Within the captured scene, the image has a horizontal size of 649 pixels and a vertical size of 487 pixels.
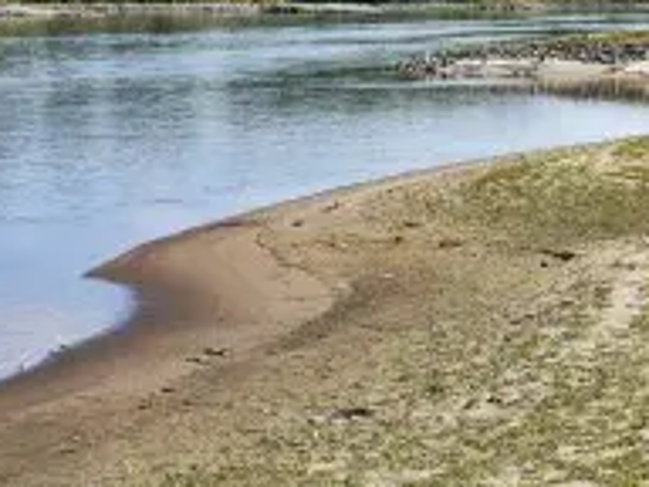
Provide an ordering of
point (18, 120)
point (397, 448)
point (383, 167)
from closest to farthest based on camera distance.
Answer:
point (397, 448)
point (383, 167)
point (18, 120)

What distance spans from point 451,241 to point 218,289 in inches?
121

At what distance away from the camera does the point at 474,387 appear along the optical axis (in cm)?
1307

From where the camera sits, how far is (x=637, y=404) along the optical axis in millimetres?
11860

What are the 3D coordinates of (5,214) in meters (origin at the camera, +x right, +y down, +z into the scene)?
(-5.02, -0.46, 27.21)

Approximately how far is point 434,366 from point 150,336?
457cm

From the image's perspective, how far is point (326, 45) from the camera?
79.5 metres

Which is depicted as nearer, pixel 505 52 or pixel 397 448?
pixel 397 448

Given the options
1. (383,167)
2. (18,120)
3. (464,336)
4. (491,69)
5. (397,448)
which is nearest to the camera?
(397,448)

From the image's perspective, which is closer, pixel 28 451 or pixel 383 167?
pixel 28 451

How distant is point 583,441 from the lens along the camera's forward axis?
1108 cm

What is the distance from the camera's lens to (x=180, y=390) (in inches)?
578

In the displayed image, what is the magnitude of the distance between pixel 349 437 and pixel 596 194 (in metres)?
11.5

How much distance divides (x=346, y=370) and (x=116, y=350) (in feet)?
11.5

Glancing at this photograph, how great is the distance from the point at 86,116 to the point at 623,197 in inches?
928

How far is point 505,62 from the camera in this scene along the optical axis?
202 feet

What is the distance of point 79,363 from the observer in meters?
16.6

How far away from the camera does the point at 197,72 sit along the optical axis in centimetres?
5909

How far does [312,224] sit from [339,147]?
41.3 ft

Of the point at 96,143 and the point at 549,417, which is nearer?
the point at 549,417

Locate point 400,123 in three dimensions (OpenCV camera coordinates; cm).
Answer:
(194, -306, 4173)

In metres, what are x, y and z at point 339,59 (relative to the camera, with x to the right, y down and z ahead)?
(0.67, -7.60, 67.90)

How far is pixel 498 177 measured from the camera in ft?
82.6
